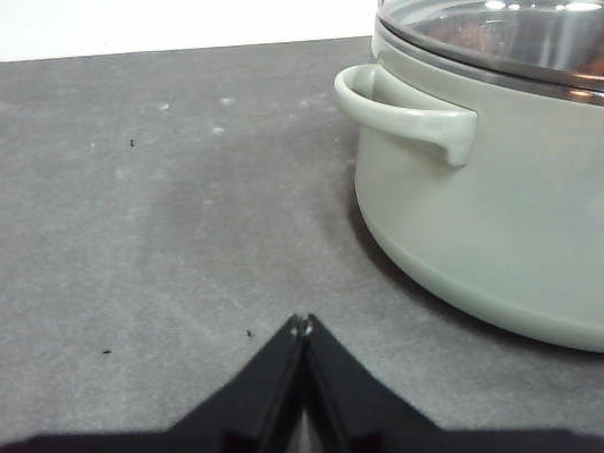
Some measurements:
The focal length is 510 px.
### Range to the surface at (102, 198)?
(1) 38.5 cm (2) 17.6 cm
1

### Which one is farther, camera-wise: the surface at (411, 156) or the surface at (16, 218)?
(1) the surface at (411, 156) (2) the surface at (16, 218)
2

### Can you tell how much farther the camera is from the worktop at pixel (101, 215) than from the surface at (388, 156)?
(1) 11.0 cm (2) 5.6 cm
1

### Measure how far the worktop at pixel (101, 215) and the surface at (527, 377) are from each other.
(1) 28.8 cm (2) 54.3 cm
1

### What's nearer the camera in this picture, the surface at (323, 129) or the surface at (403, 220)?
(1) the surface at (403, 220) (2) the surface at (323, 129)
1

